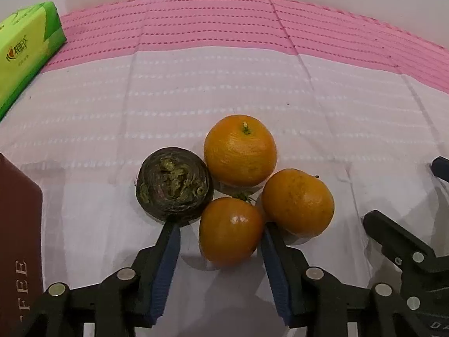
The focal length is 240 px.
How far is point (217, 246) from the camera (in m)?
0.10
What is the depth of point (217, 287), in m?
0.11
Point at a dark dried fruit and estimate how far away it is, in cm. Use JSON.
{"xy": [175, 190], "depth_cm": 11.3}
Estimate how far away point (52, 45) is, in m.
0.20
